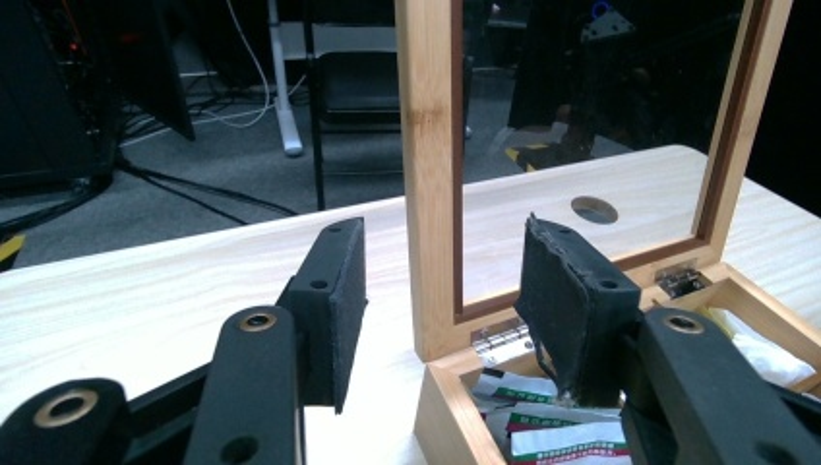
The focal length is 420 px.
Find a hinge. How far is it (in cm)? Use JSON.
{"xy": [502, 343], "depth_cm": 22.2}
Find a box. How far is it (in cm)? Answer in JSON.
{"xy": [659, 241], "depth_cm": 26.9}
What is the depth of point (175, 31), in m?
1.793
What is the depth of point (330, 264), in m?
0.081
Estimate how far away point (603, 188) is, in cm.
23.2
